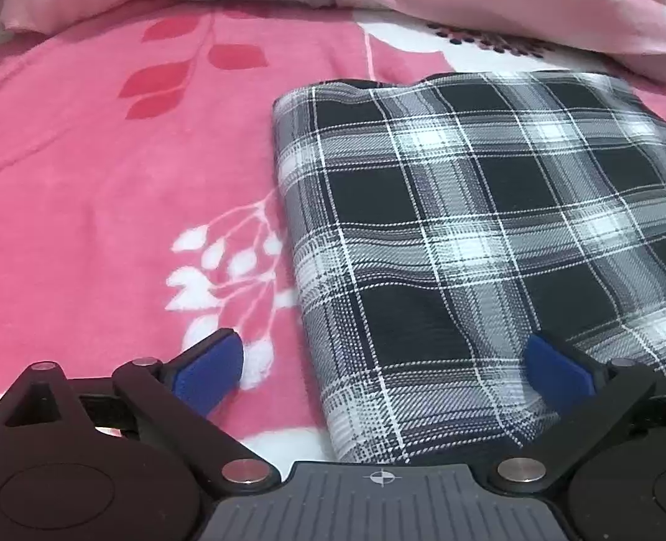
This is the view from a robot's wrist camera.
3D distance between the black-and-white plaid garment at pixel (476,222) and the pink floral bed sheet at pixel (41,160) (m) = 0.23
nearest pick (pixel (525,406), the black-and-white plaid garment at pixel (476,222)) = pixel (525,406)
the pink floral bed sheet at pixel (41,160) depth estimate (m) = 0.23
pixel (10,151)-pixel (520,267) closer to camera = pixel (520,267)
